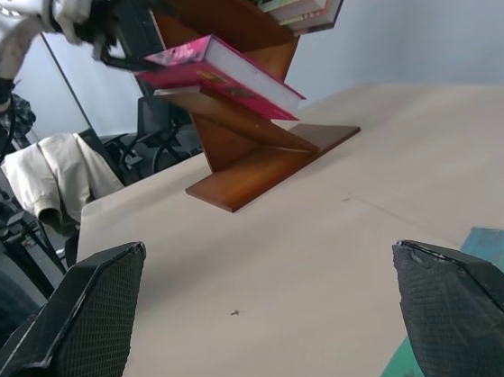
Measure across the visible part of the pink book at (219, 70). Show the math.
Actual span ≈ 19.0 cm
Edges: (157, 53), (298, 93)
Apparent span = √((298 - 157)² + (93 - 53)²) = 147 px
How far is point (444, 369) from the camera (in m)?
0.073
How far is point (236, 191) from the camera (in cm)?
56.3
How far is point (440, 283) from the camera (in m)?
0.076
